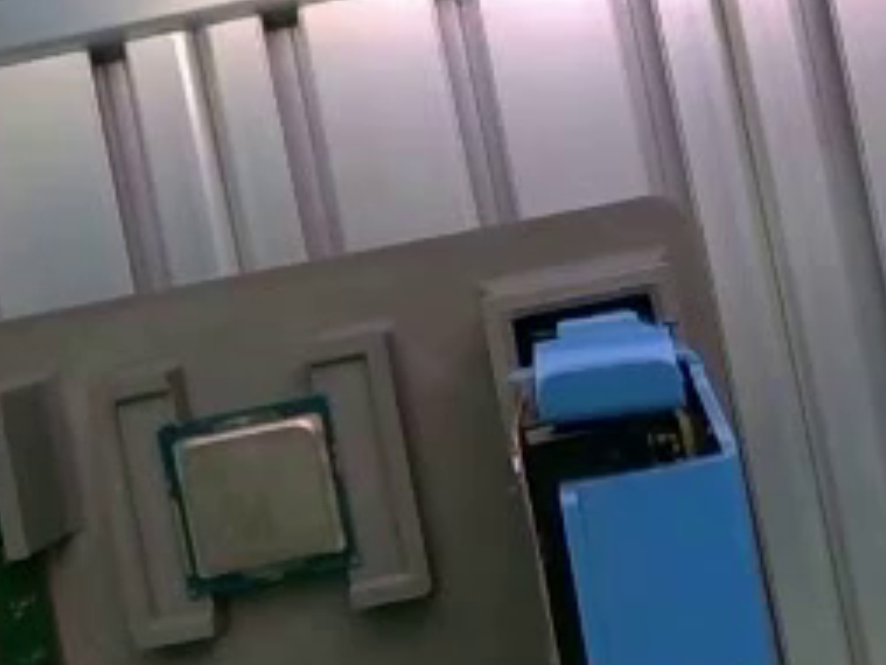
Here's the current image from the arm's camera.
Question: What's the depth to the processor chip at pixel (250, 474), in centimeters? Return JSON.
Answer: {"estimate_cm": 29.1}

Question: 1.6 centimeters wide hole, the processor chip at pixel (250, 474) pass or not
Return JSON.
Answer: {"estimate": false}

